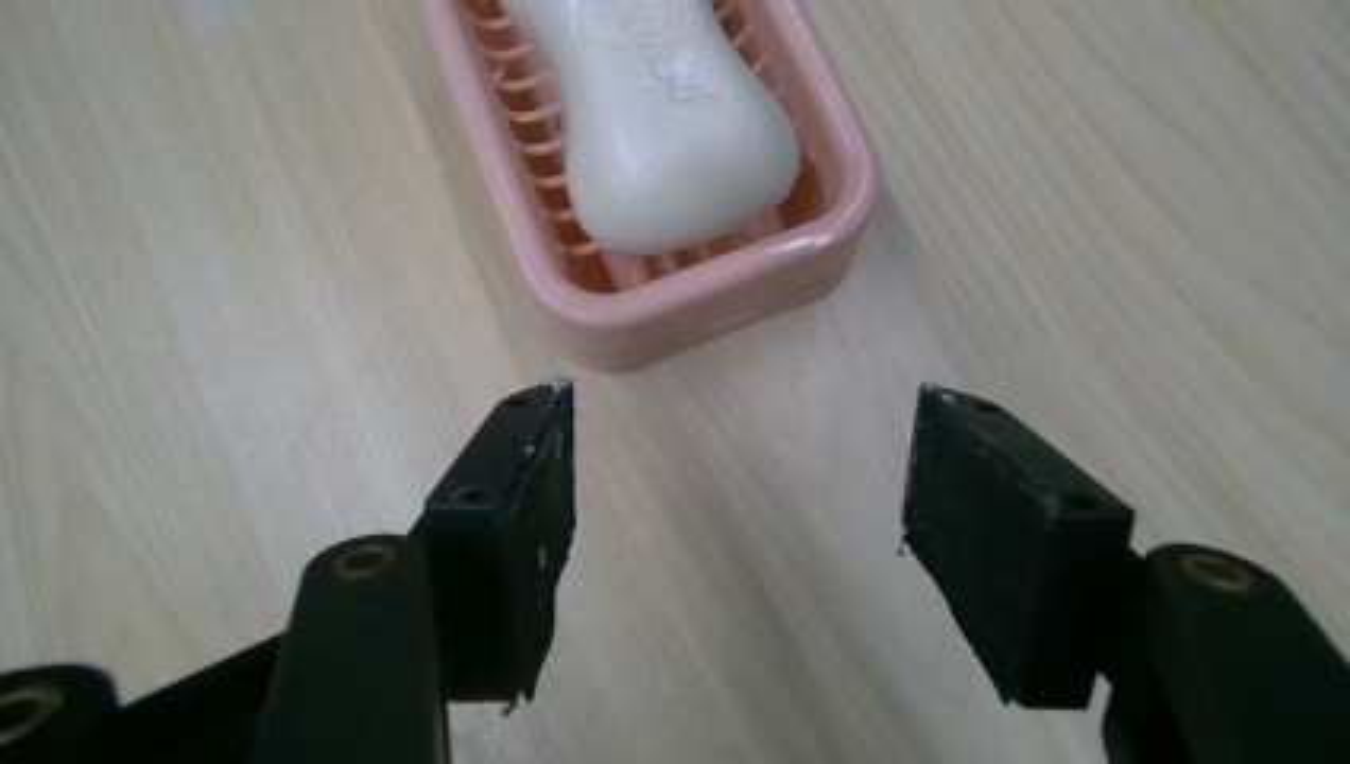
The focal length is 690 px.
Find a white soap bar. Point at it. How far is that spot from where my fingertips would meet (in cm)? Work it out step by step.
Where the fingertips would meet: at (728, 421), depth ≈ 11.2 cm
White soap bar: at (682, 138), depth ≈ 14.1 cm
Forward = object depth - fingertip depth = 14.1 - 11.2 = 2.9 cm
Right of the fingertips ≈ -0.7 cm
Down from the fingertips ≈ -5.6 cm
Straight-line distance = sqrt(forward^2 + right^2 + down^2) = sqrt(2.9^2 + (-0.7)^2 + (-5.6)^2) = 6.3 cm
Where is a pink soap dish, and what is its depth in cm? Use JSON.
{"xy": [635, 307], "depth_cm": 14.6}
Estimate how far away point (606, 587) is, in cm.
16.6
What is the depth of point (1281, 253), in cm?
18.6
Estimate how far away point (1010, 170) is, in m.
0.190
